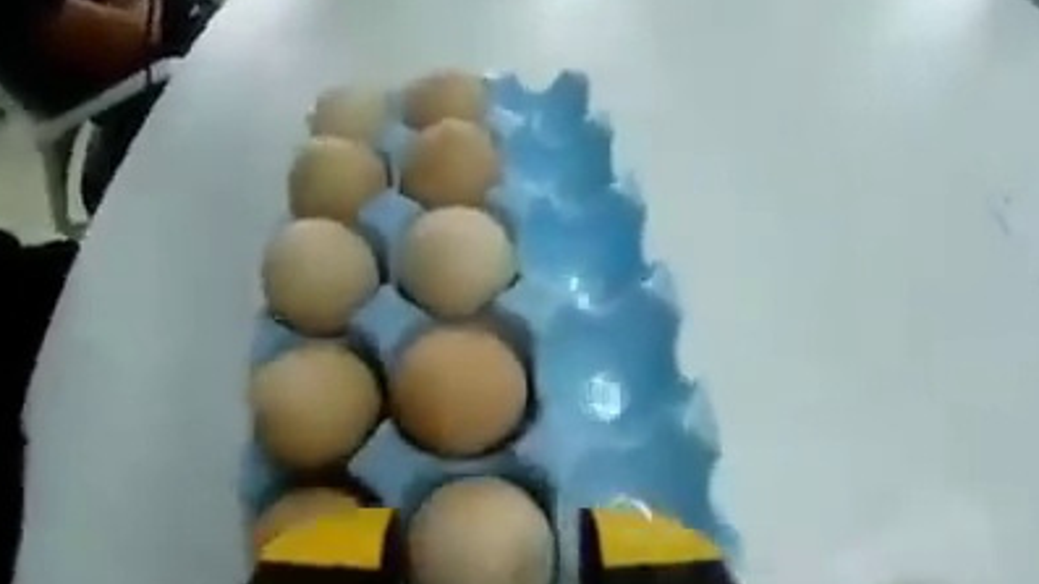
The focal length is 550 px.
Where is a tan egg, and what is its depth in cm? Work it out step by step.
Position in the image: (317, 263)
Edge pixels: (281, 317), (352, 230)
Apparent span = √((352 − 281)² + (317 − 230)²) = 112 px
True span ≈ 3.8 cm
Depth = focal length × true span / apparent span = 550 × 3.8 / 112 = 18.7 cm
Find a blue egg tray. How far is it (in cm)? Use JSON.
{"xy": [616, 433], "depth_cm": 15.4}
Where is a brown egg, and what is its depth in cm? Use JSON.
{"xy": [312, 394], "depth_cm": 14.5}
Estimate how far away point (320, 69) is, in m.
0.351
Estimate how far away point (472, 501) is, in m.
0.129
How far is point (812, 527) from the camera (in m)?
0.133
